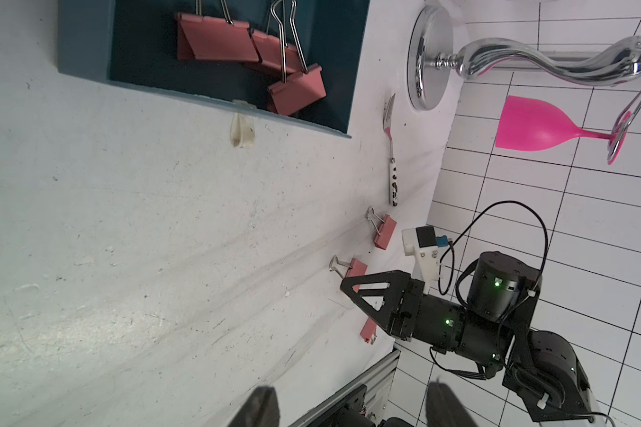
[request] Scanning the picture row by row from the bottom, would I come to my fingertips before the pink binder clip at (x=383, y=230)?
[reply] Yes
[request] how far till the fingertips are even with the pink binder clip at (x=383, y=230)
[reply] 40.0 centimeters
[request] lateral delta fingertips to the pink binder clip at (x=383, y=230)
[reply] Right: 6.7 centimeters
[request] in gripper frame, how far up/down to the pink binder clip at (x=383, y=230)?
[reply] Down: 16.9 centimeters
